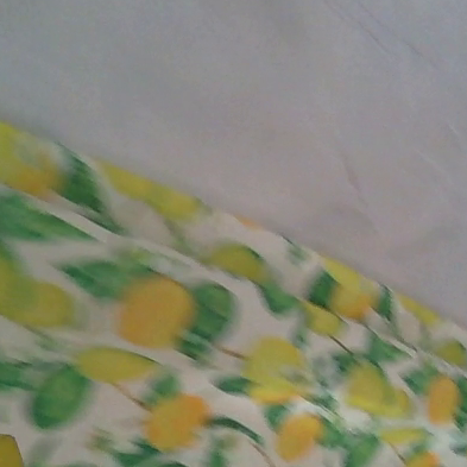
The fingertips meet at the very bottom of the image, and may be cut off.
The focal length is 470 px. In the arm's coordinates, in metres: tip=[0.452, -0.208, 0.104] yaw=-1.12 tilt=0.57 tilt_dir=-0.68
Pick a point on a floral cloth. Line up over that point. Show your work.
Floral cloth: pixel (215, 397)
Where the gripper would land: (164, 368)
Error right in the image ≈ 0.024 m
Error up in the image ≈ -0.023 m
Image right, in the arm's axes = (cos(yaw), sin(yaw)) = (cos(-1.12), sin(-1.12)) = (0.436, -0.900)
Image up, in the arm's axes = (-sin(yaw), cos(yaw)) = (0.900, 0.436)
Move = error right × image right + error up × image up = 0.024 × (0.436, -0.900) + (-0.023) × (0.900, 0.436) = (-0.010, -0.032) m
Goal = tip + move = (0.452, -0.208) + (-0.010, -0.032) = (0.442, -0.240) m
Distance to move = √((-0.010)² + (-0.032)²) = 0.034 m
Already lined up (within 0.02 m)? 0.034 ≥ 0.02, so no
